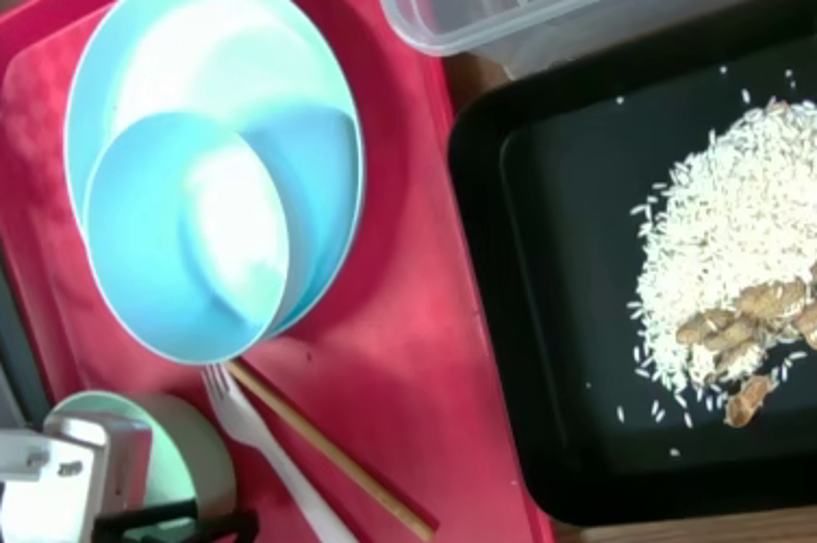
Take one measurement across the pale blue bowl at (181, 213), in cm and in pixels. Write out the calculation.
Real span ≈ 12.2 cm
Edge pixels: (162, 113), (212, 362)
Apparent span = √((212 - 162)² + (362 - 113)²) = 254 px
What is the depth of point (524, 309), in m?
0.33
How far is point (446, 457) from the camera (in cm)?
36.2
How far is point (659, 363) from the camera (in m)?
0.31
